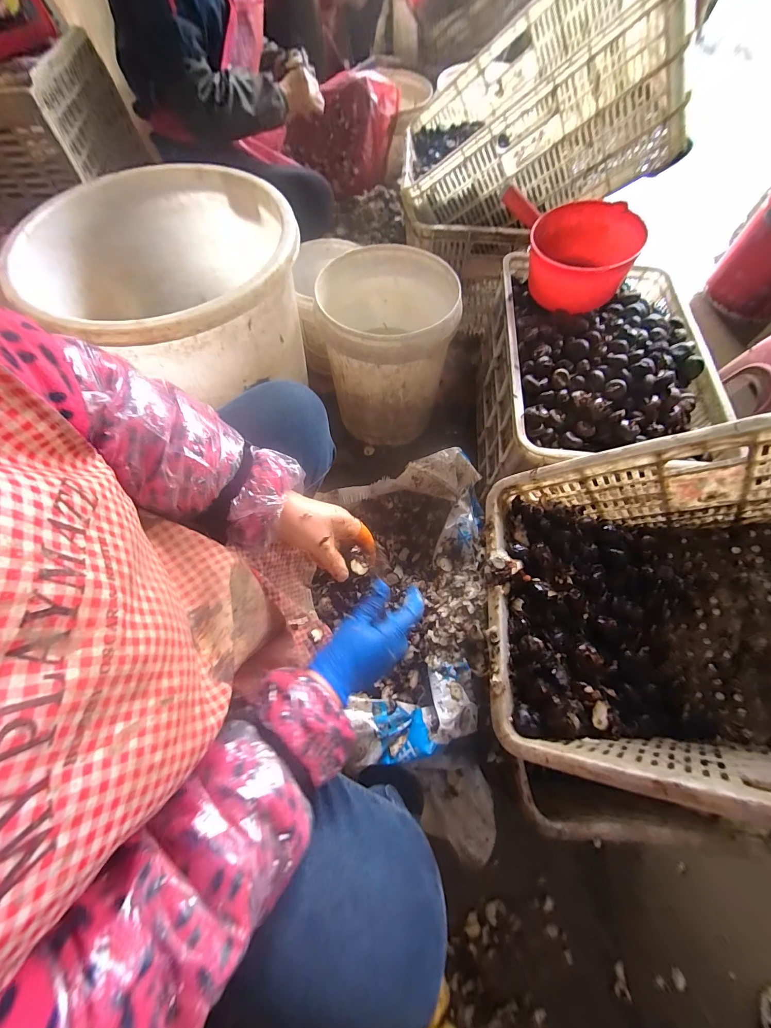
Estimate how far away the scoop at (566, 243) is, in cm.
74.7
